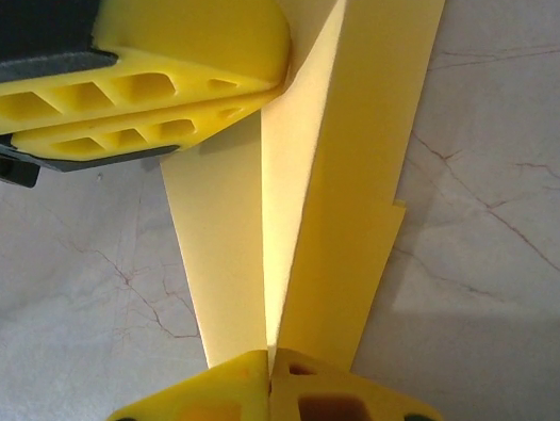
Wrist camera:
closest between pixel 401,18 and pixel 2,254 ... Pixel 401,18.
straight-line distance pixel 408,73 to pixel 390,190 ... 29mm.
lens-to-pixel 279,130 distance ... 99mm.
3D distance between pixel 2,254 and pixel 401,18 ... 213mm.
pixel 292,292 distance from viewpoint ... 92mm.
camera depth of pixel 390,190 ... 95mm.
